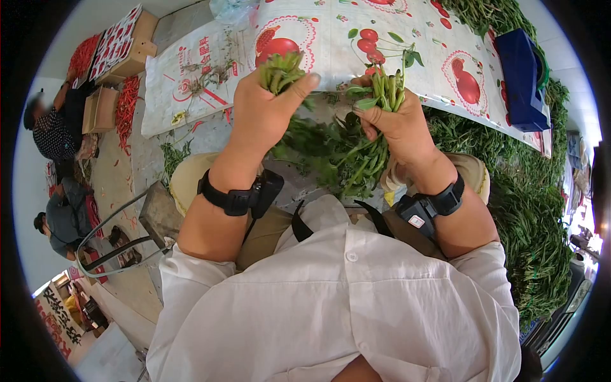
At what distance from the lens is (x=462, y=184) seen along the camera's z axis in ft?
0.645

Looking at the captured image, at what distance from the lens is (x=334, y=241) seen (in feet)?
0.723

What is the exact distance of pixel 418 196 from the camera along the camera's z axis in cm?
24.9

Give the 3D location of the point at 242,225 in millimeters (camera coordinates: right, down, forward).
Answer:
(-92, 47, 252)

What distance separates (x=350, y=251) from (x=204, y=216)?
0.181m

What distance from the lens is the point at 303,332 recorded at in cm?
13.1

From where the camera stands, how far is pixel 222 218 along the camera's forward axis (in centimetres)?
22.2

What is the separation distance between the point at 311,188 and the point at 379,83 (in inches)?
23.54

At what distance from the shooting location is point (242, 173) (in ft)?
0.663

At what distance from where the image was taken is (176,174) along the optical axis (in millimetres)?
284

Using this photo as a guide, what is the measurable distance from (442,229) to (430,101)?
0.605 feet

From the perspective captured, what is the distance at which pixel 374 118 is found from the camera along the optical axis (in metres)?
0.190

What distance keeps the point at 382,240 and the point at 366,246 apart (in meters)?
0.030

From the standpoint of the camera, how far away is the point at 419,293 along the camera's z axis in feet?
0.478

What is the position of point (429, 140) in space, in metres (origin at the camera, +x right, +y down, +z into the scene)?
(0.140, -0.058, 0.191)

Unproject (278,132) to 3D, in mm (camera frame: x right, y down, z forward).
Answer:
(-31, -58, 188)

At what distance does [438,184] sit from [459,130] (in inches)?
26.70
